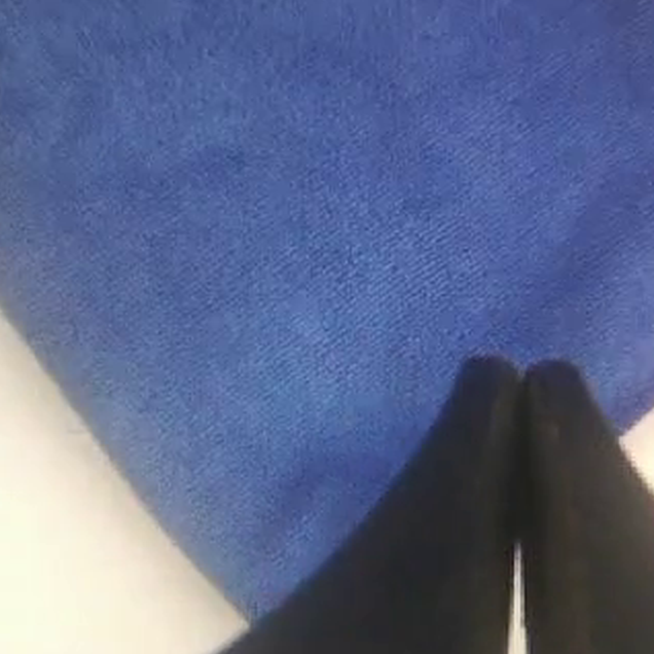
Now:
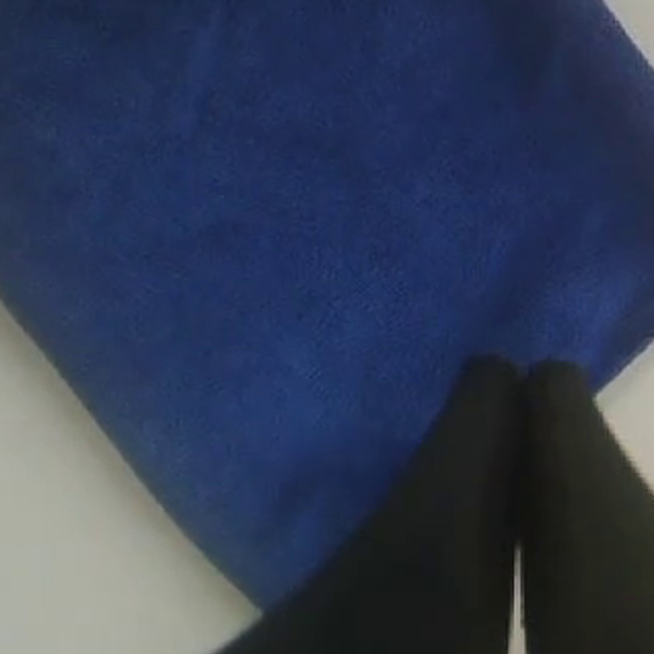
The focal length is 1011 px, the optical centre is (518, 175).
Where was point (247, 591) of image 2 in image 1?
[235, 602]
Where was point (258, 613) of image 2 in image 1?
[248, 620]
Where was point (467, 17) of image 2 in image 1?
out of view
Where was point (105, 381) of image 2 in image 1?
[68, 338]
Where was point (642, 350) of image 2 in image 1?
out of view
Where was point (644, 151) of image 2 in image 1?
out of view
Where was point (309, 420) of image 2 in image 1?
[319, 402]
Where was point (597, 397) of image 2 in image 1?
out of view
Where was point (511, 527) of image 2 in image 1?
on the gripper
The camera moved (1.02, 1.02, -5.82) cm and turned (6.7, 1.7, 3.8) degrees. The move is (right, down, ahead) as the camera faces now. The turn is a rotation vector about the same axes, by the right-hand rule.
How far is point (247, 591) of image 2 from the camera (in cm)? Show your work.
In image 1: (235, 602)
Lens distortion: small
Without the rotation = (235, 602) rotated by (-6.7, -1.7, -3.8) degrees = (219, 774)
Disparity in y = 774 - 591 = 183 px
Pixels from centre = 774 - 175 = 599 px
Depth = (focal length · move down - pixels from centre · move ahead) / disparity = (1011 · 1.02 - 599 · (-5.82)) / 183 = (1031.22 - (-3486.18)) / 183 = 4517.4 / 183 = 24.7 cm
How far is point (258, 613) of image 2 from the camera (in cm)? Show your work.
In image 1: (248, 620)
Lens distortion: small
Without the rotation = (248, 620) rotated by (-6.7, -1.7, -3.8) degrees = (234, 794)
Disparity in y = 794 - 613 = 181 px
Pixels from centre = 794 - 175 = 619 px
Depth = (focal length · move down - pixels from centre · move ahead) / disparity = (1011 · 1.02 - 619 · (-5.82)) / 181 = (1031.22 - (-3602.58)) / 181 = 4633.8 / 181 = 25.6 cm
